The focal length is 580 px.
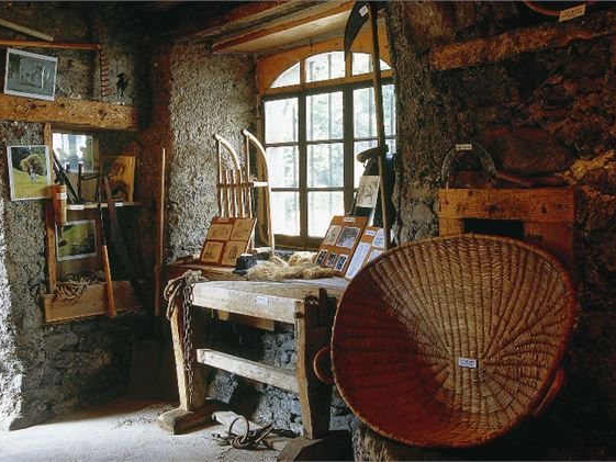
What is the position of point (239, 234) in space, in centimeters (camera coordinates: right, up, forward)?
(-44, -2, 379)

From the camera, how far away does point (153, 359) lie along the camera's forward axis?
4127 millimetres

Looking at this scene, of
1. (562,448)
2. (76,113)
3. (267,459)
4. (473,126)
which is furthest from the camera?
(76,113)

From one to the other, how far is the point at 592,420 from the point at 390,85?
7.27ft

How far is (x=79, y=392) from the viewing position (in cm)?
392

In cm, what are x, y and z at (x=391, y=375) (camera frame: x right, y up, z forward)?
(31, -55, 220)

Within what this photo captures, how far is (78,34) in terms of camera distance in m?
3.81

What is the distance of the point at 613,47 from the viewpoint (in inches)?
72.2

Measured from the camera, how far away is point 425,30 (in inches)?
90.6

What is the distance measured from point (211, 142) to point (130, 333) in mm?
1491

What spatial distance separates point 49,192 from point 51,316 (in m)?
0.80

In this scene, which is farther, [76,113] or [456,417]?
[76,113]

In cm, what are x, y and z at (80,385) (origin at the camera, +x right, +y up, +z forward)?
(-153, -104, 393)

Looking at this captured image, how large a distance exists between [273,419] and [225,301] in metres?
0.85

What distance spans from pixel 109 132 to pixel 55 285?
117cm

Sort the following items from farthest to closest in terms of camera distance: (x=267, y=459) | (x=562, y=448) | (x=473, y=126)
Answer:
(x=267, y=459), (x=473, y=126), (x=562, y=448)

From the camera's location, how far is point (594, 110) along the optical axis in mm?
1894

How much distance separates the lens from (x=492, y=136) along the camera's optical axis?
2.17 metres

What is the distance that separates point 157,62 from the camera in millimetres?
4060

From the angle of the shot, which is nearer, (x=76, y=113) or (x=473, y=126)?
(x=473, y=126)

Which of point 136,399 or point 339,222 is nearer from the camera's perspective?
point 339,222

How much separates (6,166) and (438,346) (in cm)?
282

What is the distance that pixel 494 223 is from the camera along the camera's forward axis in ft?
7.49
